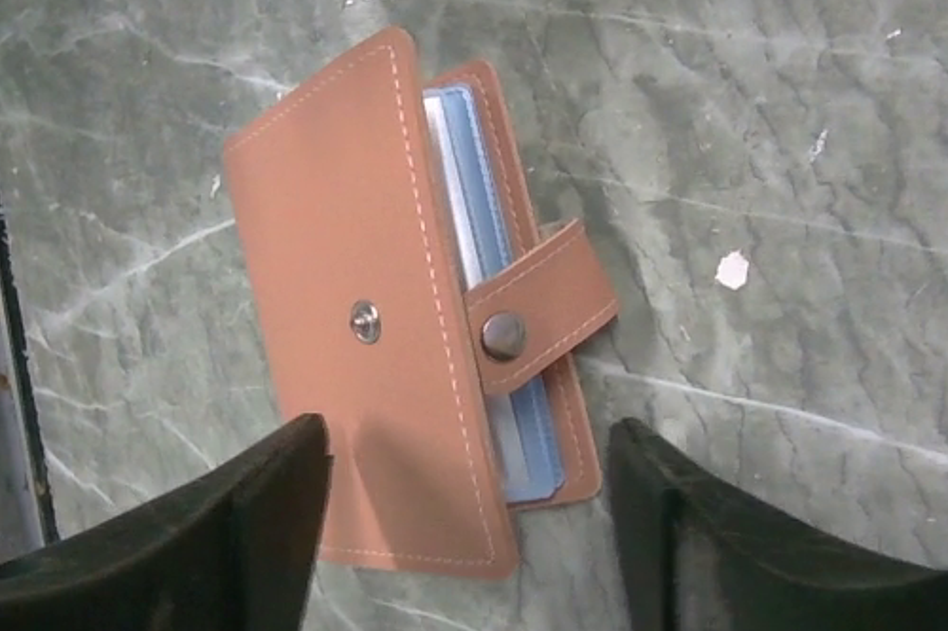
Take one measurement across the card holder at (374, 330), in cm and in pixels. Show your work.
Actual size ≈ 10.1 cm
Opposite edges: (364, 43), (508, 573)
Apparent size = √((508 − 364)² + (573 − 43)²) = 549 px
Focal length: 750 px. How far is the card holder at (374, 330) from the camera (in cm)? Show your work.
Depth = focal length × actual size ÷ apparent size = 750 × 10.1 ÷ 549 = 13.8 cm
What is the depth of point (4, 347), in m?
0.259
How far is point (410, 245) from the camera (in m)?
0.134
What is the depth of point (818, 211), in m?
0.152
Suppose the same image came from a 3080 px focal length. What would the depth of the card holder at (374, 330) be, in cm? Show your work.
Depth = focal length × actual size ÷ apparent size = 3080 × 10.1 ÷ 549 = 56.7 cm
